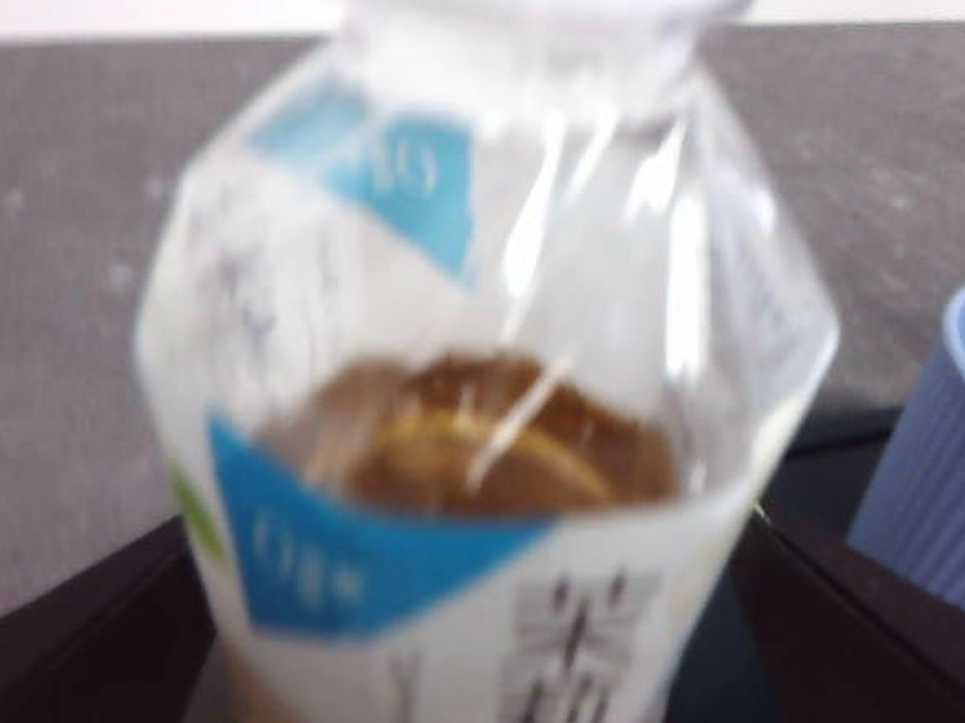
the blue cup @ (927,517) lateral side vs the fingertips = Right
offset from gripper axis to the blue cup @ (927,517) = 10 centimetres right; 3 centimetres down
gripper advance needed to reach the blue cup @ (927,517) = 4 centimetres
